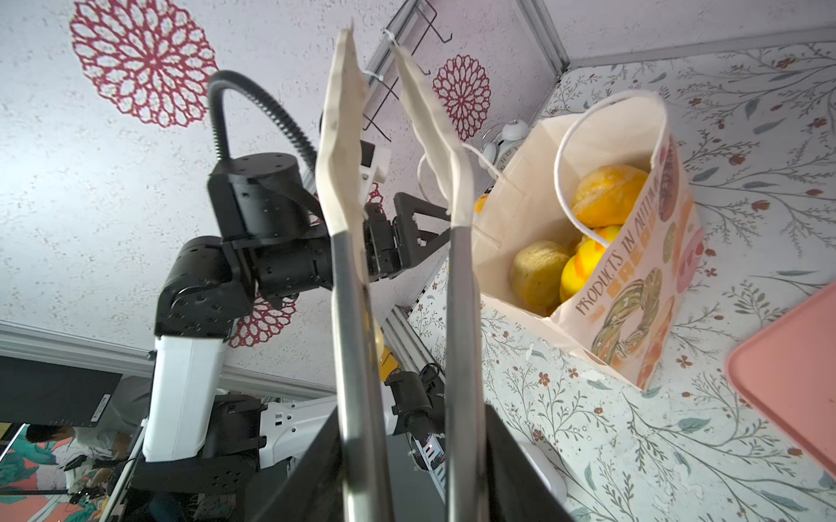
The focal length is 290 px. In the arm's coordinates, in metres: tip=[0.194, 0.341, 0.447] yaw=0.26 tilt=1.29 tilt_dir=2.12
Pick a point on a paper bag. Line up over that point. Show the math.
Paper bag: pixel (611, 325)
Going straight down, the gripper lands at: (687, 485)
Offset right in the picture ≈ 0.027 m, after correcting for the viewing angle (in raw pixels, the point is left of the landing spot)
Offset up in the picture ≈ 0.102 m
Picture right, in the arm's axes = (cos(yaw), sin(yaw)) = (cos(0.26), sin(0.26)) = (0.966, 0.257)
Picture up, in the arm's axes = (-sin(yaw), cos(yaw)) = (-0.257, 0.966)
Move = offset right * picture right + offset up * picture up = 0.027 * (0.966, 0.257) + 0.102 * (-0.257, 0.966) = (0.000, 0.105) m
New position = tip + move = (0.194, 0.341) + (0.000, 0.105) = (0.194, 0.446) m
Distance to move = sqrt(0.000^2 + 0.105^2) = 0.105 m
Lined up before moving (within 0.02 m)? 0.105 >= 0.02, so no
